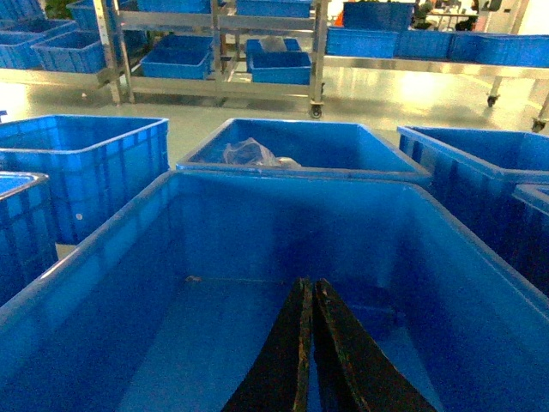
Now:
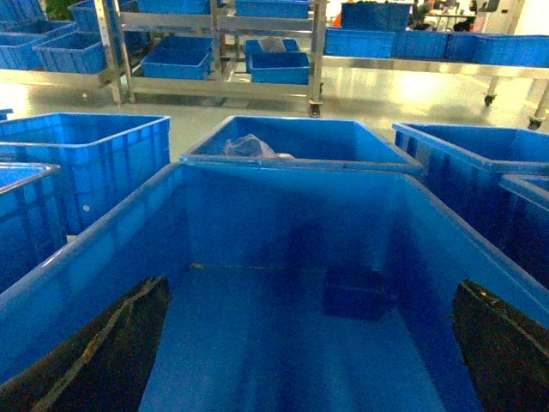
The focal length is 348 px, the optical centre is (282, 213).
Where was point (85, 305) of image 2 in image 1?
[66, 338]
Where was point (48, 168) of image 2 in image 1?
[36, 178]
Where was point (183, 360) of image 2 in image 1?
[177, 386]
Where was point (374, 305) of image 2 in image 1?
[381, 325]
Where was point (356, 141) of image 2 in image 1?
[360, 146]
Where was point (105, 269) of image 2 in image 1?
[90, 296]
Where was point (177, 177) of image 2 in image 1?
[173, 187]
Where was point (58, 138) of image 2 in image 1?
[54, 141]
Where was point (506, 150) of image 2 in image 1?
[513, 154]
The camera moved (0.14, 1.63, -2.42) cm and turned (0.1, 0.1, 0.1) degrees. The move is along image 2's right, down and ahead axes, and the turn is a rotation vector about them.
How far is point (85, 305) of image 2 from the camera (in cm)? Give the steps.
Same point in image 1: (66, 338)
Lens distortion: small
With the camera's turn undone = (66, 338) rotated by (-0.1, -0.1, -0.1) degrees = (65, 339)
Parallax in y = 339 - 305 = 34 px
Pixels from centre = 339 - 213 = 126 px
Depth = (focal length × move down - pixels from centre × move ahead) / parallax = (348 × 1.63 - 126 × (-2.42)) / 34 = (567.24 - (-304.92)) / 34 = 872.16 / 34 = 25.7 cm
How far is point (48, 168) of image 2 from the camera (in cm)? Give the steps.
Same point in image 1: (36, 178)
Lens distortion: small
With the camera's turn undone = (36, 178) rotated by (-0.1, -0.1, -0.1) degrees = (35, 179)
Parallax in x = 35 - 48 = -13 px
Pixels from centre = 35 - 282 = -247 px
Depth = (focal length × move right - pixels from centre × move ahead) / parallax = (348 × 0.14 - (-247) × (-2.42)) / (-13) = (48.72 - 597.74) / (-13) = -549.02 / (-13) = 42.2 cm
